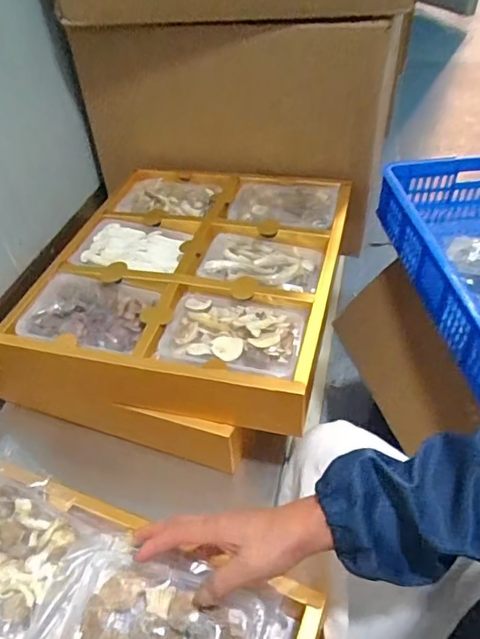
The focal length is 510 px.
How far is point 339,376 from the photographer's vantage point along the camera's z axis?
1.19m

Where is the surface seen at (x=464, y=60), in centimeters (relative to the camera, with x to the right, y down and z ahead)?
(101.9, -117.9, 237.7)

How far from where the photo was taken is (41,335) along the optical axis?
0.60 meters

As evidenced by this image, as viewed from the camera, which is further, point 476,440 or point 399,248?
point 399,248

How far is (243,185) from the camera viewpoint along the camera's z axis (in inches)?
32.89

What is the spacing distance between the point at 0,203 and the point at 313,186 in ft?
1.55

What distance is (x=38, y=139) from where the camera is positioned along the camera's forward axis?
2.667ft

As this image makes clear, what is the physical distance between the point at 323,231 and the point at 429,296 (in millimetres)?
229

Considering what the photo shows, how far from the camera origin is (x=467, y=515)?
0.38 m

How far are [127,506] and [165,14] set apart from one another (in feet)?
2.85

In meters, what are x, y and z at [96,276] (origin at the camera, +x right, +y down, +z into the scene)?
(-0.194, -0.058, 0.686)

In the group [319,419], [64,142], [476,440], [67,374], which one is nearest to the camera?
[476,440]

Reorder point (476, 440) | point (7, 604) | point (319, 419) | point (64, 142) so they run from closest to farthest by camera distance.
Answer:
point (476, 440), point (7, 604), point (64, 142), point (319, 419)

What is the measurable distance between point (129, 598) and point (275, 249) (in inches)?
18.37

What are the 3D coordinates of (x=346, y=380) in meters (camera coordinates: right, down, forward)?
(0.244, 0.142, 1.172)

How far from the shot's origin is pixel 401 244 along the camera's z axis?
2.947 ft

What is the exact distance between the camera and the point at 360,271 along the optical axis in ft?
4.61

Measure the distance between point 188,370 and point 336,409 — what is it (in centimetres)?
63.3

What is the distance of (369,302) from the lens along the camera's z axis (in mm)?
955

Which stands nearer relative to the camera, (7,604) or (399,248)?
(7,604)

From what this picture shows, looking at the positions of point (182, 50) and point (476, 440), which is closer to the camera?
point (476, 440)

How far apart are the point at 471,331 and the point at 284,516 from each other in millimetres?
401

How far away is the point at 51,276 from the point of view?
682 mm
